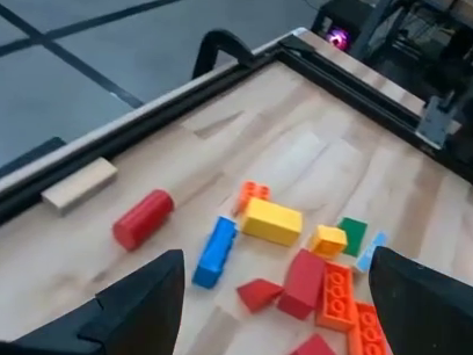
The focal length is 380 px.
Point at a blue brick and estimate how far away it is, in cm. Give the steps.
Location: (210, 267)
Edges: (203, 286), (228, 220)
Size in pixels = sqrt((228 - 203)^2 + (286 - 220)^2) = 71 px
Physical size: about 7.0 cm
Distance from the camera = focal length * physical size / size in pixels = 380 * 7.0 / 71 = 37.5 cm
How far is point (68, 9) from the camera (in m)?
2.236
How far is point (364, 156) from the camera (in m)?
0.593
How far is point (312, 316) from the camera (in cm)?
37.9
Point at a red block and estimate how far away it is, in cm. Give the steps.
Location: (143, 218)
Edges: (118, 242), (169, 196)
Size in pixels = sqrt((169 - 118)^2 + (242 - 196)^2) = 69 px
Physical size: about 6.7 cm
Distance from the camera = focal length * physical size / size in pixels = 380 * 6.7 / 69 = 36.9 cm
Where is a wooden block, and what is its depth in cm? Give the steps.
Location: (81, 186)
Edges: (50, 204), (113, 167)
Size in pixels = sqrt((113 - 50)^2 + (204 - 167)^2) = 73 px
Physical size: about 7.4 cm
Distance from the camera = focal length * physical size / size in pixels = 380 * 7.4 / 73 = 38.5 cm
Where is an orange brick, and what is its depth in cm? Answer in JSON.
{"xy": [336, 314], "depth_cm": 36.7}
